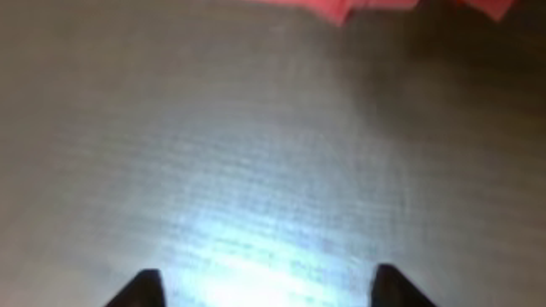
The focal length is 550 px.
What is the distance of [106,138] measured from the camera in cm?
17.8

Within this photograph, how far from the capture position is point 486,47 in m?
0.147

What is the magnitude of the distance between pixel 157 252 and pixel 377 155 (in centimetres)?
7.8

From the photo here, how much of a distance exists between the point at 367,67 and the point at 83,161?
98 mm

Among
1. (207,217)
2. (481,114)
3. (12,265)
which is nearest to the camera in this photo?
(481,114)

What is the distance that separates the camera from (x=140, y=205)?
0.589ft

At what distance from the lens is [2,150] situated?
0.618ft

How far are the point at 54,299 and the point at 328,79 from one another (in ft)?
0.403

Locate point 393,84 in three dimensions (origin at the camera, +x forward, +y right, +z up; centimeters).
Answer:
(15.4, 3.4, 2.0)

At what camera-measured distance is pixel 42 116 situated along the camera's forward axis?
18.2 centimetres

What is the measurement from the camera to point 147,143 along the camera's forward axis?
6.89 inches

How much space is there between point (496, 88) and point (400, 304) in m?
0.090

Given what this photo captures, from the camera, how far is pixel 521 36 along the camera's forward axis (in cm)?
14.4

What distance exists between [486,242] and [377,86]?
5.4 cm

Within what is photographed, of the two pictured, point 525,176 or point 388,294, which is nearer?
point 388,294

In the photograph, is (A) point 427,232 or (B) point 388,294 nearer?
(B) point 388,294

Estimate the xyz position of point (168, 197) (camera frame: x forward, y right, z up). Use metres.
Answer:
(0.177, -0.033, -0.014)

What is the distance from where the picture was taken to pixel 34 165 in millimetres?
186

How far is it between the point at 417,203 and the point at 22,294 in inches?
5.54

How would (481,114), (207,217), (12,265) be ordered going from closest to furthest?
(481,114), (207,217), (12,265)

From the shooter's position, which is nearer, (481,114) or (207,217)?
(481,114)

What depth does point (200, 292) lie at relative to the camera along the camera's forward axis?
180 mm

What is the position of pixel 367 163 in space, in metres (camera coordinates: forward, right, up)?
(0.160, 0.027, -0.003)
